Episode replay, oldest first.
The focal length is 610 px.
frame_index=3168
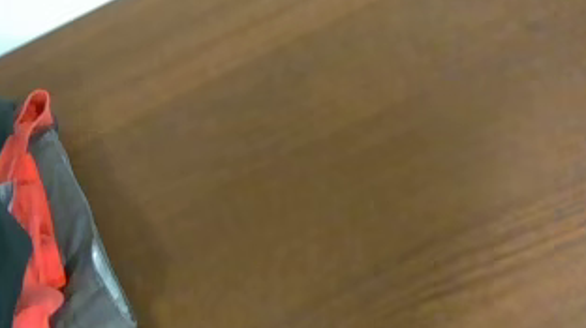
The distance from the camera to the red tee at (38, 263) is 17.4 inches.
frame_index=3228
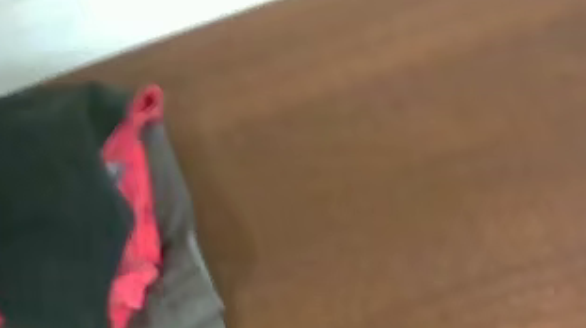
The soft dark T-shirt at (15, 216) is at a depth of 17.5 inches.
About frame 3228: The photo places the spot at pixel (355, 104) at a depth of 24.0 inches.
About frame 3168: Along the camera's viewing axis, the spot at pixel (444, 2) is 22.9 inches out.
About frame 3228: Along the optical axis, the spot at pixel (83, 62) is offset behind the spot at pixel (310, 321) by 6.8 inches.
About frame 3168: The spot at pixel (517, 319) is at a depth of 18.0 inches.
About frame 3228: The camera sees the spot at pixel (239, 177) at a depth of 22.9 inches.
